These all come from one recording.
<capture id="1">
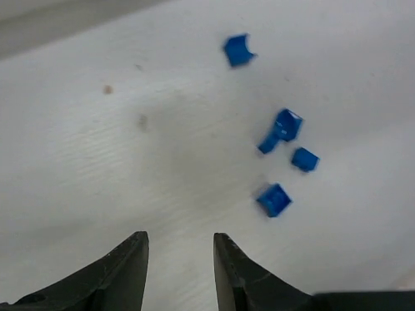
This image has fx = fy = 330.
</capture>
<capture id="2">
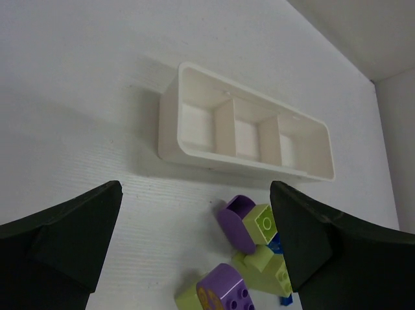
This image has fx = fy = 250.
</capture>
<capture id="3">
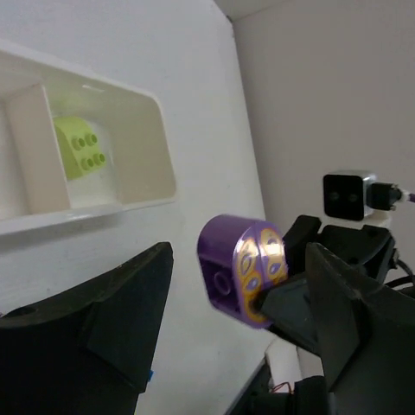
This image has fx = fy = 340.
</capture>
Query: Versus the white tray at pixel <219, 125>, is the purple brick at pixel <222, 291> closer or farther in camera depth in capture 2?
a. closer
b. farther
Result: a.
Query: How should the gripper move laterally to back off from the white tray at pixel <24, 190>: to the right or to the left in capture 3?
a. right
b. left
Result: a.
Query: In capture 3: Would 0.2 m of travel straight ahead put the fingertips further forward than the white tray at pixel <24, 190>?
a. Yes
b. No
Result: a.
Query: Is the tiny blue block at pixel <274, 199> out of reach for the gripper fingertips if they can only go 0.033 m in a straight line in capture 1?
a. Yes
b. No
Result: a.
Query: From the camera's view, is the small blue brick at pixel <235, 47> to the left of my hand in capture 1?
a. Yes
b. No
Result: b.
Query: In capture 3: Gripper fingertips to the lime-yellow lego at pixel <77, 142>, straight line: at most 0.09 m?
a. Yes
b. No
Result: b.
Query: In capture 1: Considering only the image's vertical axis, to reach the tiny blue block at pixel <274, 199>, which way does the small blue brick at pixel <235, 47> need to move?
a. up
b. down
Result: b.
